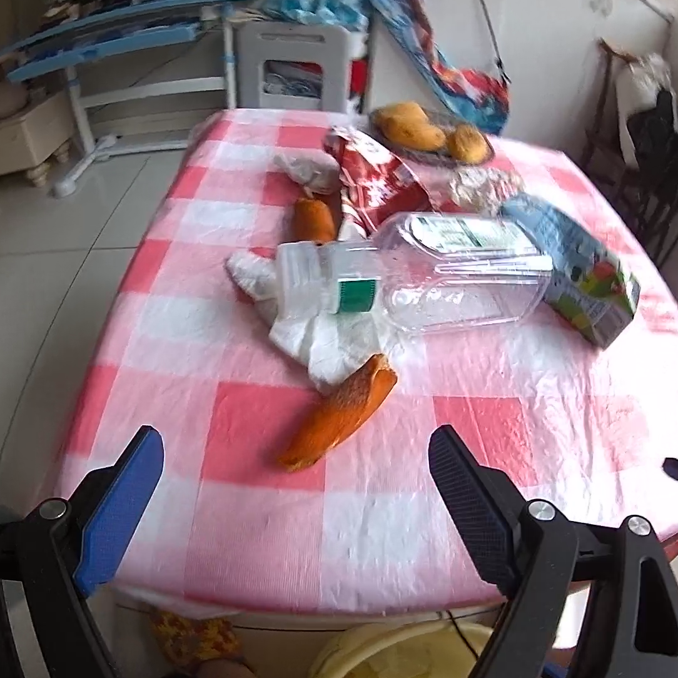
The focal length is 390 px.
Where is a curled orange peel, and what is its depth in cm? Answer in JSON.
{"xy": [337, 413], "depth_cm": 16.8}
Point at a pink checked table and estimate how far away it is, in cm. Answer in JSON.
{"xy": [515, 422], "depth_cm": 18.2}
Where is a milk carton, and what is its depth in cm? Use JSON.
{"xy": [584, 272], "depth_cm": 20.2}
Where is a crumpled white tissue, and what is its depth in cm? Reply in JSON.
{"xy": [315, 334], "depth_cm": 20.2}
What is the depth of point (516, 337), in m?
0.219
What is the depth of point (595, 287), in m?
0.197
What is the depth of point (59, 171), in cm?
120.2
